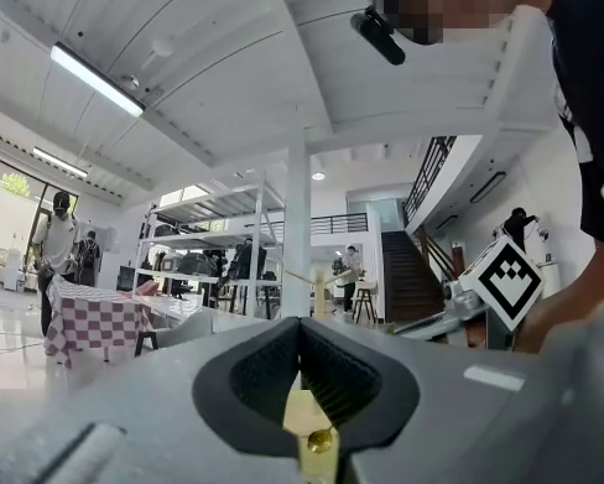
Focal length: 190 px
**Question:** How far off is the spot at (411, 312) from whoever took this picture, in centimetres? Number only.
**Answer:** 374.1

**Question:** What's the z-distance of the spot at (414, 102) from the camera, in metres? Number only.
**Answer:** 1.649

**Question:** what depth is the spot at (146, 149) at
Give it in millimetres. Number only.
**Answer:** 2308

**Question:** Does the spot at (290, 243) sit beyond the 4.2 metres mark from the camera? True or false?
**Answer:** False

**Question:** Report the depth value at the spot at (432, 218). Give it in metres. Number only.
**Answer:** 4.967

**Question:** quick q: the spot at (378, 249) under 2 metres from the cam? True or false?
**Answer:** False

